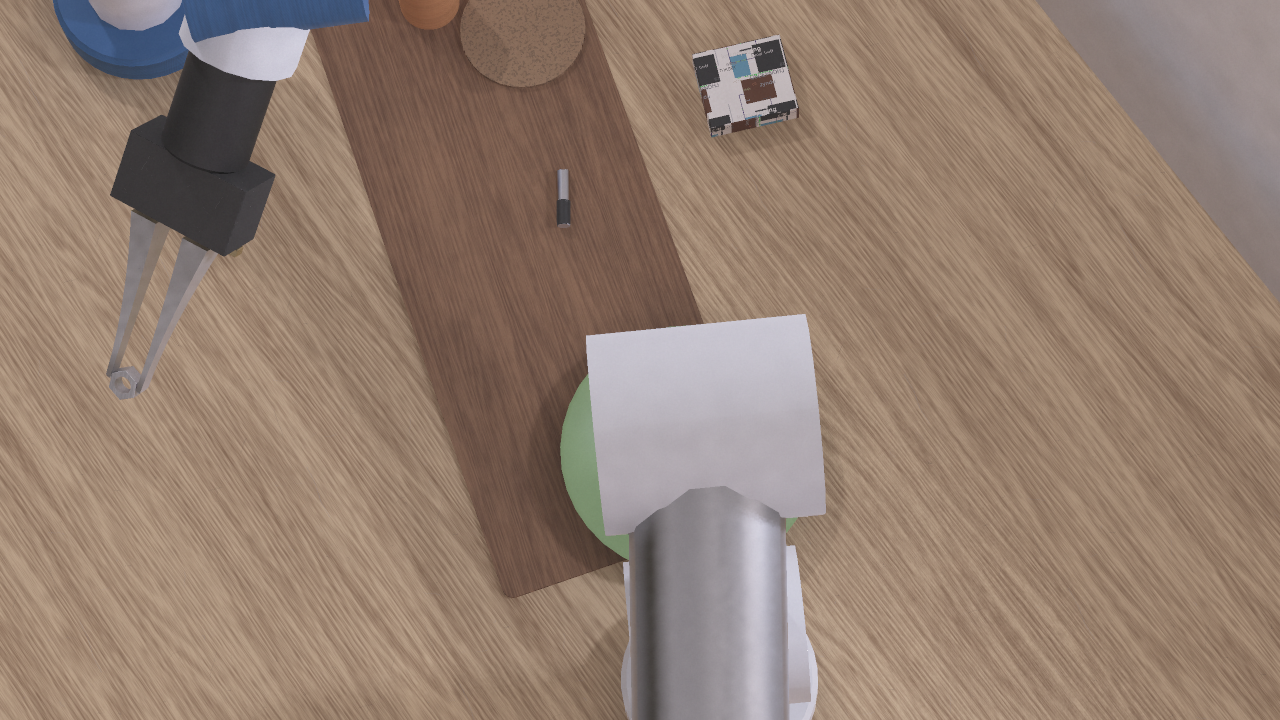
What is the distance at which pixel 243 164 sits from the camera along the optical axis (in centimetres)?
227.0

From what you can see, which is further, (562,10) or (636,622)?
(562,10)

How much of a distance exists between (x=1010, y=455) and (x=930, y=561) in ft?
0.329

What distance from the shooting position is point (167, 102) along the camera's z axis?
2724 mm

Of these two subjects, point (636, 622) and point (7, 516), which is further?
point (7, 516)

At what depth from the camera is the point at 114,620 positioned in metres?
2.605

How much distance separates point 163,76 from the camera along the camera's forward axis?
2.731 meters

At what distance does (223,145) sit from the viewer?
7.377 feet

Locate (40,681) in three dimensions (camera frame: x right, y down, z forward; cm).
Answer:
(-43.8, 23.5, 259.3)

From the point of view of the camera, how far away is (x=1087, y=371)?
8.649 ft

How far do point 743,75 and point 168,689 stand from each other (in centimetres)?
63.0

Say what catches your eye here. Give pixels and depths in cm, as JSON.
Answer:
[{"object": "battery", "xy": [563, 198], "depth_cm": 267.7}]

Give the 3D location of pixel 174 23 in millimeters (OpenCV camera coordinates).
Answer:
(-355, -256, 2705)

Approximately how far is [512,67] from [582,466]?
325mm

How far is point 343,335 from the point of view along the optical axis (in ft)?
8.740

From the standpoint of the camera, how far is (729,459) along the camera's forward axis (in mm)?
1832

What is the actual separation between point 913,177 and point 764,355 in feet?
2.843

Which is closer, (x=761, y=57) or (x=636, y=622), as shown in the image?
(x=636, y=622)
